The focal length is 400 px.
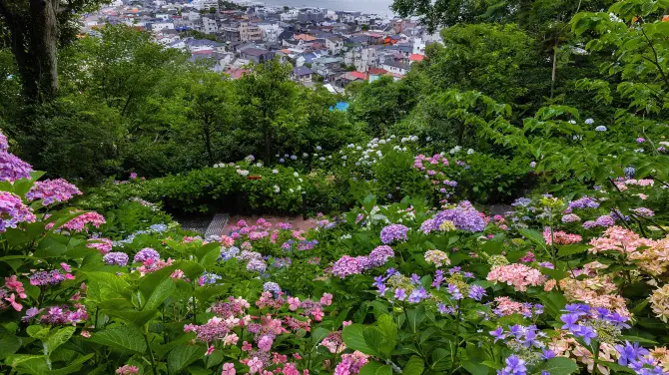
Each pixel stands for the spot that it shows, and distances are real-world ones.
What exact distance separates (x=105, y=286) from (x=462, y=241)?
1.72m

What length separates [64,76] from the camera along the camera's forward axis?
9.41 metres

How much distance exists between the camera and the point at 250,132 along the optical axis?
26.0 feet

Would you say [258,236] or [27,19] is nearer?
[258,236]

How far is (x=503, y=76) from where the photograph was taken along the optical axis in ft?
23.0

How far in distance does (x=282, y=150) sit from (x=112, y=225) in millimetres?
4465

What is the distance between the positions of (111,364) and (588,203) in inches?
121

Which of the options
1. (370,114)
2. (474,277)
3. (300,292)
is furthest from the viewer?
(370,114)

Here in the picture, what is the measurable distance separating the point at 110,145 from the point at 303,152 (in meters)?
3.38

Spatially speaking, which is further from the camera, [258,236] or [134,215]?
[134,215]

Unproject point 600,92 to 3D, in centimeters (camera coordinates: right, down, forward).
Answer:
(175, -63, 262)

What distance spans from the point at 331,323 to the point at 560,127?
159 centimetres

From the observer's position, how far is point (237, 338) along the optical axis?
3.78ft

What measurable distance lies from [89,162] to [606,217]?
20.0 ft

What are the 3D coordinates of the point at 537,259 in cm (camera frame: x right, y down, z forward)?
(91, 33, 179)

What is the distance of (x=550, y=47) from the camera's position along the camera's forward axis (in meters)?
8.59

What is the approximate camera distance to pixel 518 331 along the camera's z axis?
0.97 meters

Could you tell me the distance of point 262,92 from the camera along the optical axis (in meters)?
7.57

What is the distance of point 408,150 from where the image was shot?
6.93 m

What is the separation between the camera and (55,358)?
104cm

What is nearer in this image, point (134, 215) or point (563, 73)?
point (134, 215)

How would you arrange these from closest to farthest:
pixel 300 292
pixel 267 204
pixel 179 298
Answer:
1. pixel 179 298
2. pixel 300 292
3. pixel 267 204

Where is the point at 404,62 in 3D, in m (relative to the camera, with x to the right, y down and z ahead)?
(12.03, -21.42, 68.06)
